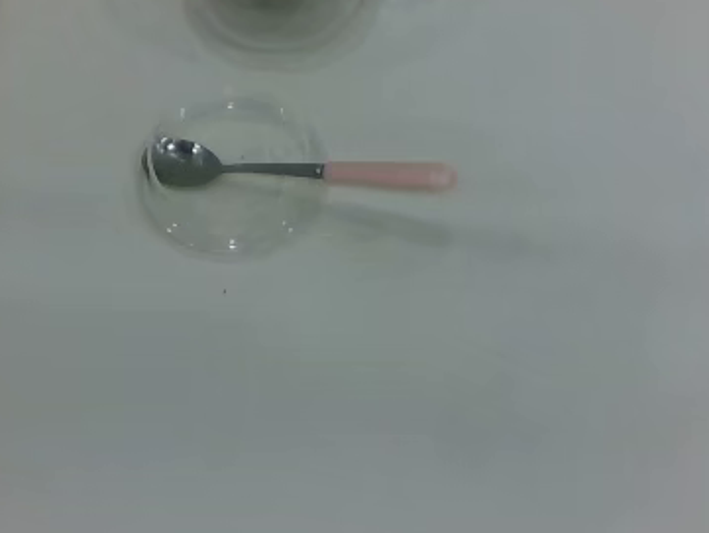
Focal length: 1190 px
Prompt: How far is the spoon @ (321, 172) to the lid @ (236, 201)? Roughly is fine.
Response: Roughly 42 mm.

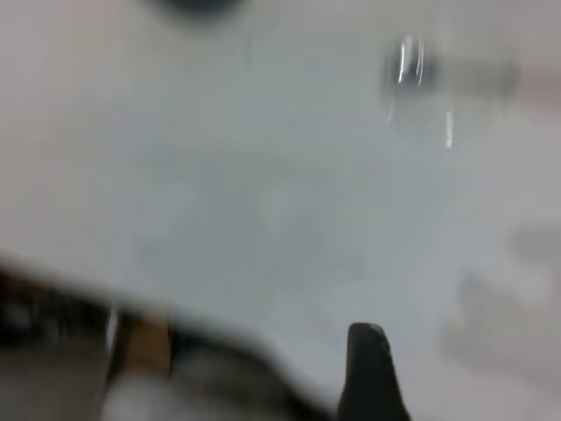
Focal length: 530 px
Prompt: How far is the lid @ (412, 66) to the spot at (121, 135)? Roughly is fine.
Response: Roughly 243 mm.

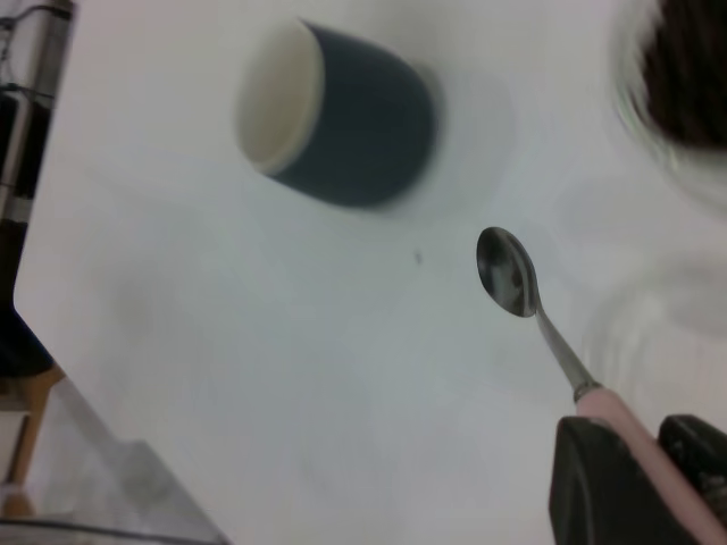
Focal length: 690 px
Prompt: How far is the spot at (325, 454) to the spot at (149, 250)? Roughly is fine.
Response: Roughly 303 mm.

